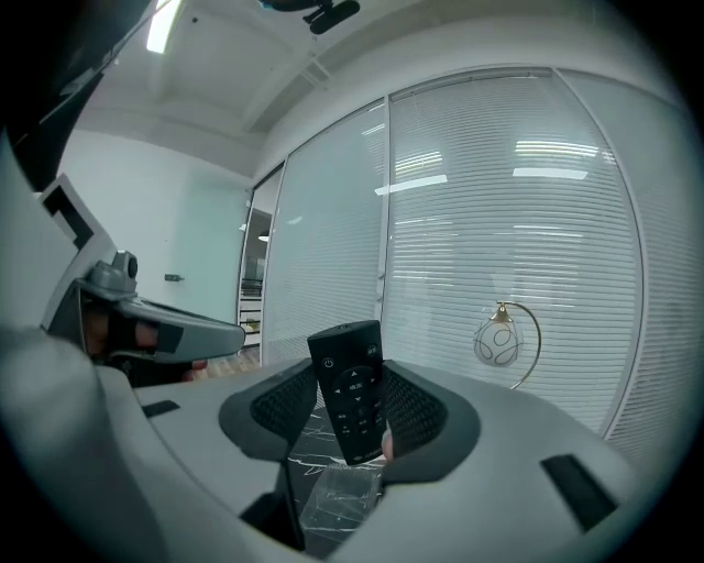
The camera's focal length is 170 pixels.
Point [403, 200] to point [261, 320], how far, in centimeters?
Roughly 152.3 cm in a straight line.
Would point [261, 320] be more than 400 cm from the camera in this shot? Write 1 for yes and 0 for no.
0
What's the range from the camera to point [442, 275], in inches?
22.8 in from the camera.
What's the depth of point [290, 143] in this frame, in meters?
Somewhere near 1.502 m.
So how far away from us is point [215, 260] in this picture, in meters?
Approximately 1.830 m.
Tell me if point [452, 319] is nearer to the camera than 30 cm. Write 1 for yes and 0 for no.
0
